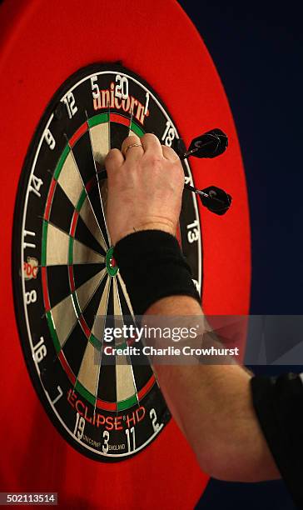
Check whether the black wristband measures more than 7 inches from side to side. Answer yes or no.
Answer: no
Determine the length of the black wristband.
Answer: 4.1 inches
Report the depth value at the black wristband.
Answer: 45.2 inches
